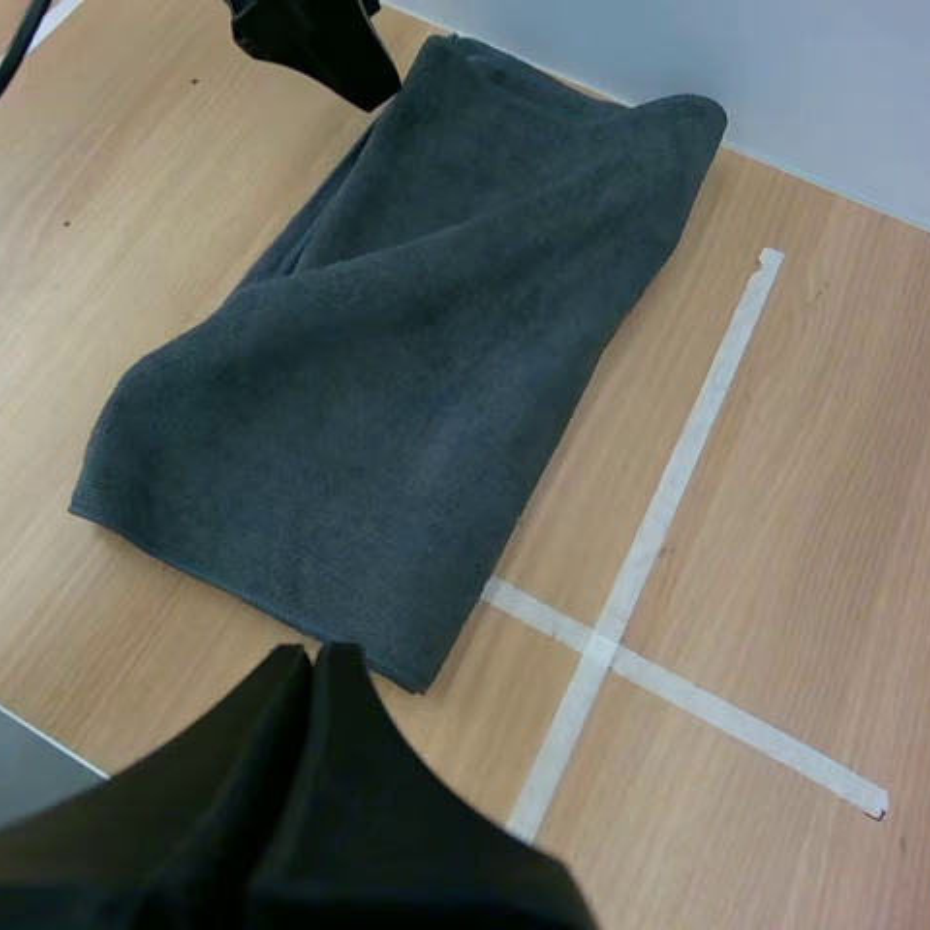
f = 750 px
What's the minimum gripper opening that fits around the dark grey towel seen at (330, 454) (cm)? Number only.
17.7
